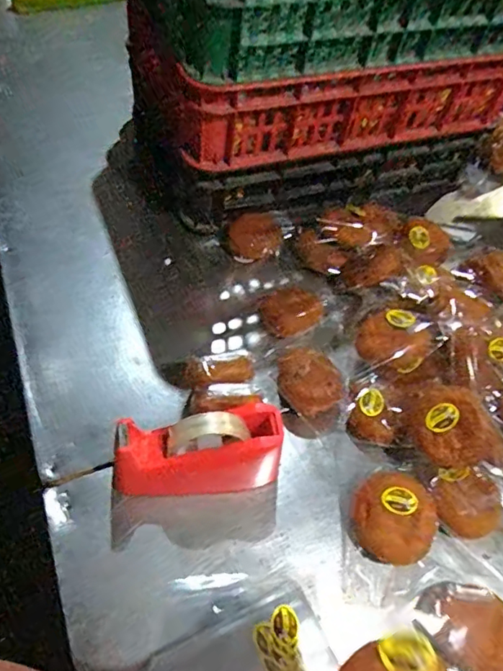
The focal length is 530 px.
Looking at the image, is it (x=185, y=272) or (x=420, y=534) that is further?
(x=185, y=272)

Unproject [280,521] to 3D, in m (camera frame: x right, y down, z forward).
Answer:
(0.036, 0.231, 0.650)

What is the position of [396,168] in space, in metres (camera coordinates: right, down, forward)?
(0.268, -0.308, 0.991)

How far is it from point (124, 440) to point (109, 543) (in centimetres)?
13.7

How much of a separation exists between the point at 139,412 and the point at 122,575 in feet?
0.677

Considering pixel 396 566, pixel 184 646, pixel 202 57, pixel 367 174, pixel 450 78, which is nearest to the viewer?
pixel 184 646

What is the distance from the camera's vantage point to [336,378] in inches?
28.89

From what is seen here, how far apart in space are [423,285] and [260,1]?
443mm

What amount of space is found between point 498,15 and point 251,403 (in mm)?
688

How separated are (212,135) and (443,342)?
1.457 ft

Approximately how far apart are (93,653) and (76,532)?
13.1cm

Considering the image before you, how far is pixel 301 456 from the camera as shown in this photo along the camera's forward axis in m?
0.709

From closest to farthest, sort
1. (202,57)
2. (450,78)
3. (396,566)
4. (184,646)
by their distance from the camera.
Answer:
(184,646) < (396,566) < (202,57) < (450,78)

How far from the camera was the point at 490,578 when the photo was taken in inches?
25.41

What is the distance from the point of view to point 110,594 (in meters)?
0.585

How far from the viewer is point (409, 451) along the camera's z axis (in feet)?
2.275

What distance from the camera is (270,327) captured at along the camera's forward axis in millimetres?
798

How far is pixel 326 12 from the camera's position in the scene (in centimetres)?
68.2

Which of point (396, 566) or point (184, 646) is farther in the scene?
point (396, 566)

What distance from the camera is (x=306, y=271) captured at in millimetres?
876

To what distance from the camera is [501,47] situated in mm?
853

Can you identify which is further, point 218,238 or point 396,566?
point 218,238

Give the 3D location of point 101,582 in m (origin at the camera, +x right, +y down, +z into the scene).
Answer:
(-0.170, 0.280, 0.591)
